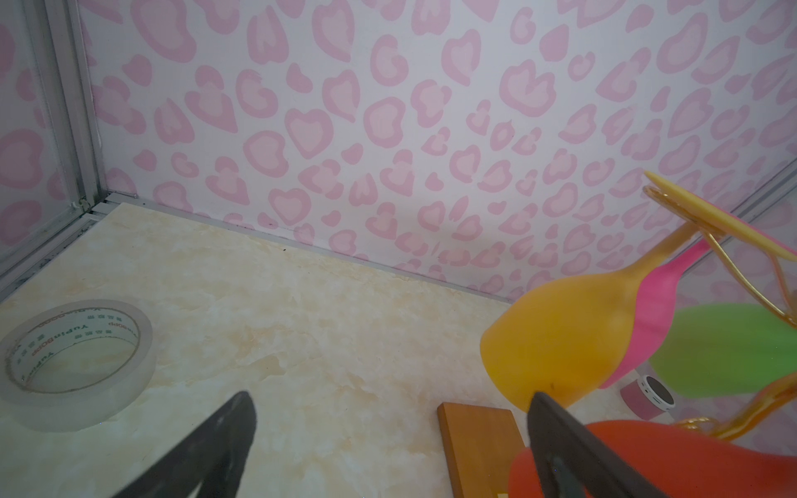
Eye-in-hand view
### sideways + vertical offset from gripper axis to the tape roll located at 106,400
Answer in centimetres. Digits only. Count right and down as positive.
-24.1, 12.9

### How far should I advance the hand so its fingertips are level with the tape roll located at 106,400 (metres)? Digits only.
0.102

